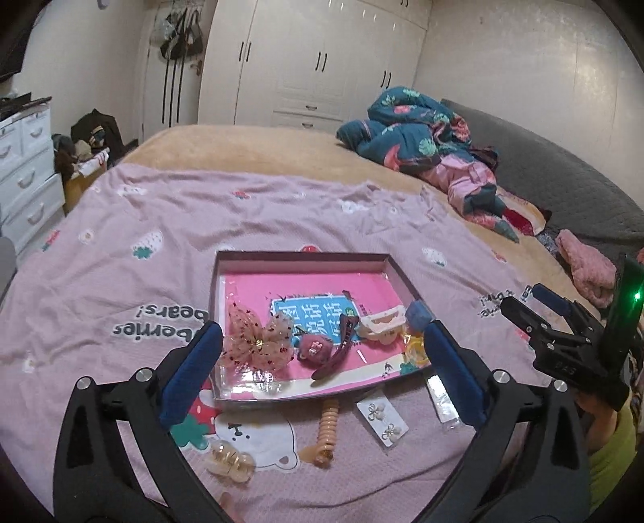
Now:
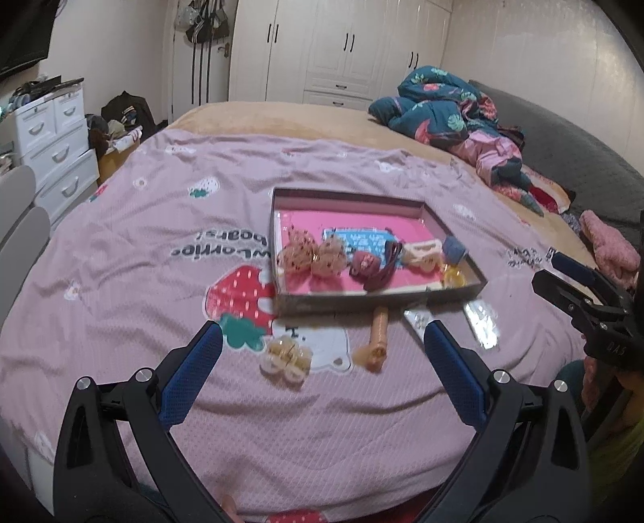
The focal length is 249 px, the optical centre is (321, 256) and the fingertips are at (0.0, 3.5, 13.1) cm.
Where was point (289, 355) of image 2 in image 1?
[231, 461]
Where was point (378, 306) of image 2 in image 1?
[327, 399]
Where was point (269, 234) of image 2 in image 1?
[211, 310]
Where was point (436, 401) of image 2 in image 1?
[388, 491]
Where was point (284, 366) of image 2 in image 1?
[228, 470]
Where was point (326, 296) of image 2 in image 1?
[267, 400]
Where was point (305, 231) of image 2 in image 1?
[248, 310]
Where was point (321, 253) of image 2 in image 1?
[264, 339]
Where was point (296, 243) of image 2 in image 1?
[236, 328]
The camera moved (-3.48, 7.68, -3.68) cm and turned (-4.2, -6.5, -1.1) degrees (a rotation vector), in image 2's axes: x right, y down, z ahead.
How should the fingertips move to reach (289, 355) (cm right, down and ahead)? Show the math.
Same point in image 1: (231, 461)
Lens distortion: too large to triangulate
Depth ≈ 20.4 cm
Right of the camera ≈ -2.8 cm
Down from the camera ≈ 8.7 cm
From the fingertips = (right, down, depth) - fingertips = (-2.8, 8.7, 20.4) - (0.0, 3.5, 13.1) = (-2.8, 5.2, 7.3) cm
Would closing now pinch that exact spot? no
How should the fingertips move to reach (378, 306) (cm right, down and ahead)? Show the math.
Same point in image 1: (327, 399)
Lens distortion: too large to triangulate
Depth ≈ 27.4 cm
Right of the camera ≈ 6.5 cm
Down from the camera ≈ 5.7 cm
From the fingertips = (right, down, depth) - fingertips = (6.5, 5.7, 27.4) - (0.0, 3.5, 13.1) = (6.5, 2.2, 14.3) cm
Would closing now pinch that exact spot? no
